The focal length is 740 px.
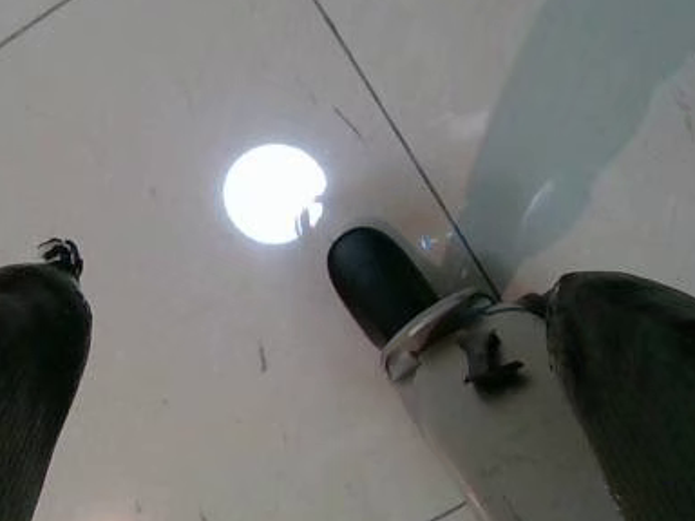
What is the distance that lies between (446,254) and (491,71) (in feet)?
0.523

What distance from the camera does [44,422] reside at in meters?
0.083

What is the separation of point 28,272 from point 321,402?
58.8 cm

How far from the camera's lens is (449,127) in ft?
2.081

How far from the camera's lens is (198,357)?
2.159 ft

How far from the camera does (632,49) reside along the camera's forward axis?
629 mm

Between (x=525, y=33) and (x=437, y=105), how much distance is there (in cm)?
9.4

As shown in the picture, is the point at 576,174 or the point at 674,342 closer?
the point at 674,342

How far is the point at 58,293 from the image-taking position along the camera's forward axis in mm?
88

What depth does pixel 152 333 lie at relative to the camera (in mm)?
654

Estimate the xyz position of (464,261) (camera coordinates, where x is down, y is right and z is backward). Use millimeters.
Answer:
(1, 99, -650)

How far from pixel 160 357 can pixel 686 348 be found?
0.619m

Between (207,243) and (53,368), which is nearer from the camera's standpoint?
(53,368)

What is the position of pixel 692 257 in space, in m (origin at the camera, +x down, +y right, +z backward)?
(-0.003, 0.289, -0.655)

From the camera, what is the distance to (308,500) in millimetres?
674

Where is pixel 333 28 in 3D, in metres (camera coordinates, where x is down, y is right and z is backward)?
(-0.199, -0.012, -0.622)

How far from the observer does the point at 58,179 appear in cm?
63.4

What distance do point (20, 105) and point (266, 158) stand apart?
22.8 centimetres

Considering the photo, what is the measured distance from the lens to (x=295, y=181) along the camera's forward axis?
639 millimetres

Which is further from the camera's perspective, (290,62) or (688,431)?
(290,62)

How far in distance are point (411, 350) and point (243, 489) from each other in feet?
1.345
